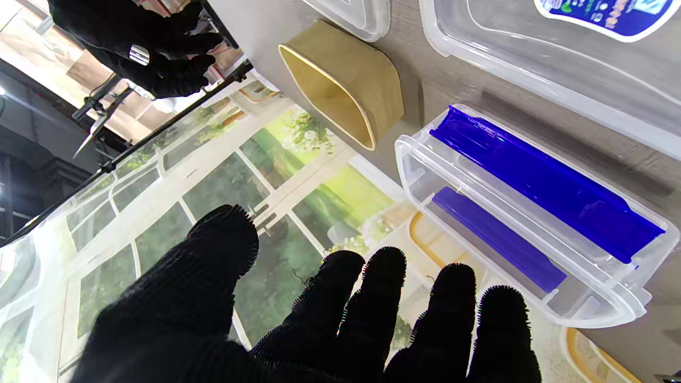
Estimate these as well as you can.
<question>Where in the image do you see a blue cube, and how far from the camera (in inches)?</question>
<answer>I can't tell, because I don't see any blue cube.</answer>
<question>Give the pixel coordinates of any box.</question>
<answer>column 532, row 213</answer>
